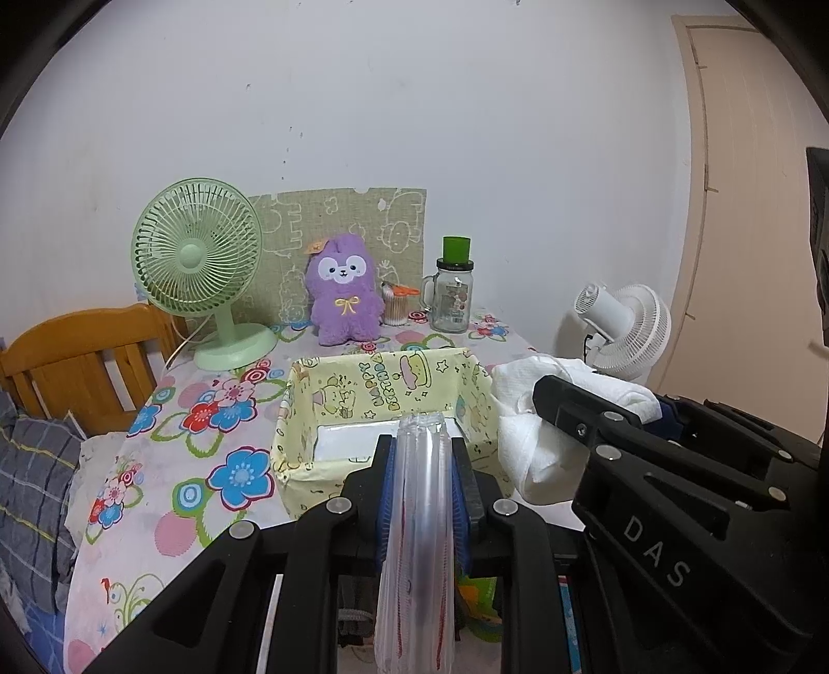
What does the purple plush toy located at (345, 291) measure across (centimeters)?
13 cm
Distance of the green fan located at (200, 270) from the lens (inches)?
14 in
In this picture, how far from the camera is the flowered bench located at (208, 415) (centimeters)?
37 cm
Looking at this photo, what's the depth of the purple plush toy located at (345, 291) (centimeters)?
55 cm
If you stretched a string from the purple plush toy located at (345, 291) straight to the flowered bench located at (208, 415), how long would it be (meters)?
0.32 m
